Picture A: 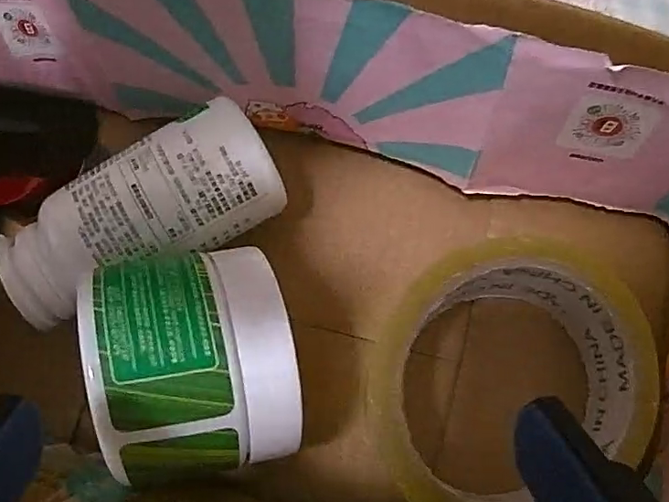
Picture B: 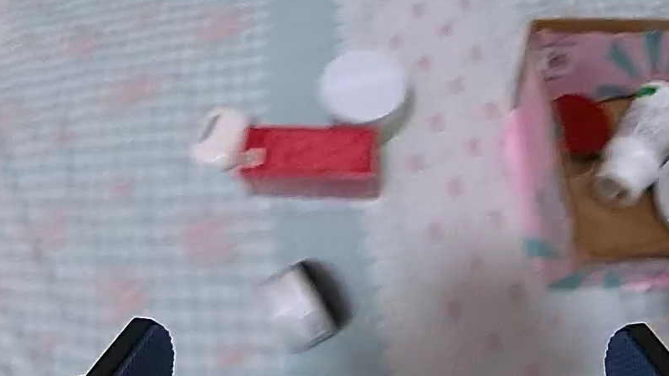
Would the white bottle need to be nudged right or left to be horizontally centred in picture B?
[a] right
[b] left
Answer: b
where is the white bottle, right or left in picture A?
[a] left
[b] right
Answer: a
